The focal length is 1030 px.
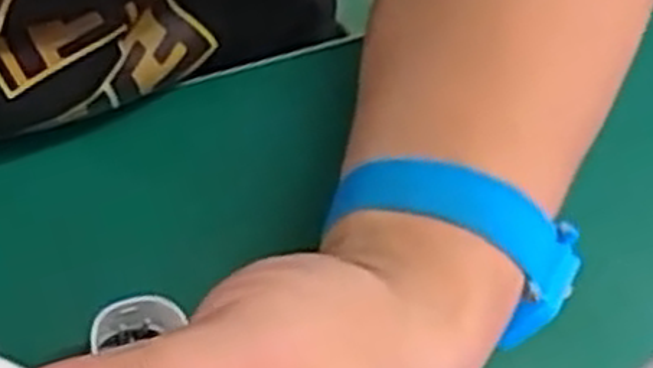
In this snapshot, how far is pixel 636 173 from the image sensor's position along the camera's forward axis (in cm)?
41.4

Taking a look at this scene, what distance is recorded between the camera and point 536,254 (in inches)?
11.52

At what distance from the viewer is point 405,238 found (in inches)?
10.90

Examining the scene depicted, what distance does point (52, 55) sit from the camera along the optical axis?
33.1 centimetres

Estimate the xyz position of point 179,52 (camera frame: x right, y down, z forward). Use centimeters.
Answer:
(-5.3, -4.7, 36.9)

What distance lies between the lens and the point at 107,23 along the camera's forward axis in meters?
0.33

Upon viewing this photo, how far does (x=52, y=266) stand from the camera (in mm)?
359

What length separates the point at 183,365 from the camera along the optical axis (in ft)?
0.69

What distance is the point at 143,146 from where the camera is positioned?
1.223 feet

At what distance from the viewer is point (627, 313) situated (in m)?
0.39
